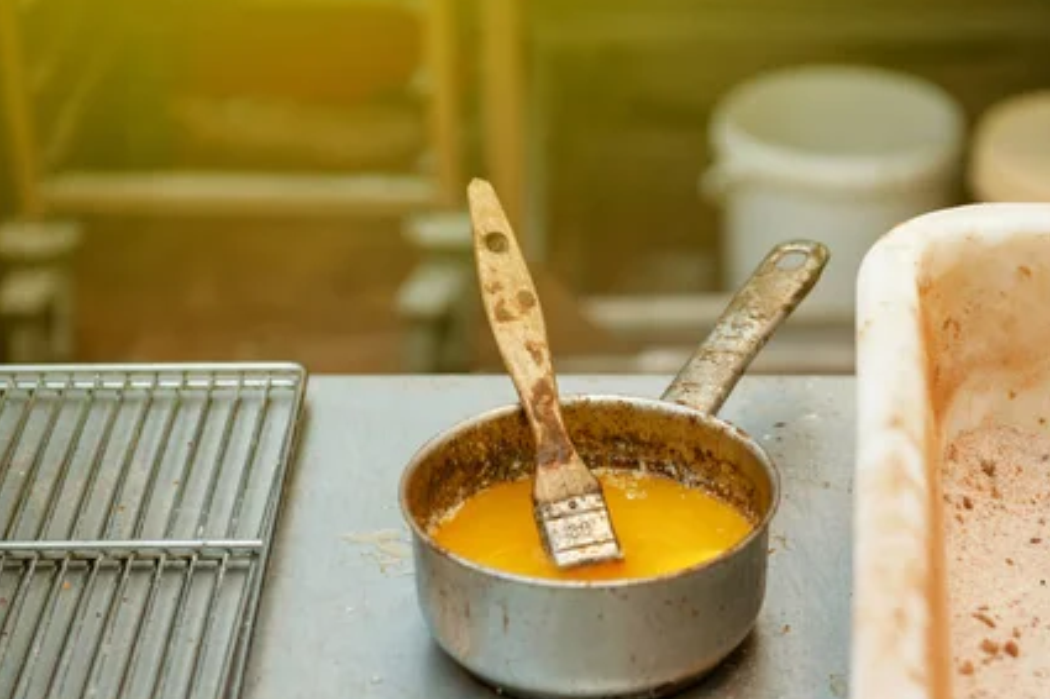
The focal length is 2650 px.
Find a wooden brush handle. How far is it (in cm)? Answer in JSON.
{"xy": [517, 324], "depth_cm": 129.2}
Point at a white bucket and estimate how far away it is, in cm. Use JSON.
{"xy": [828, 166], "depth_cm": 261.4}
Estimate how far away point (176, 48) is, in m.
3.056
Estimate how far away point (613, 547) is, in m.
1.246
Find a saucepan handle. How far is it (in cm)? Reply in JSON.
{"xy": [747, 324], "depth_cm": 135.9}
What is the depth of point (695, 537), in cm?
128.5
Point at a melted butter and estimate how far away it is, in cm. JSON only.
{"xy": [636, 519], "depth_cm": 129.5}
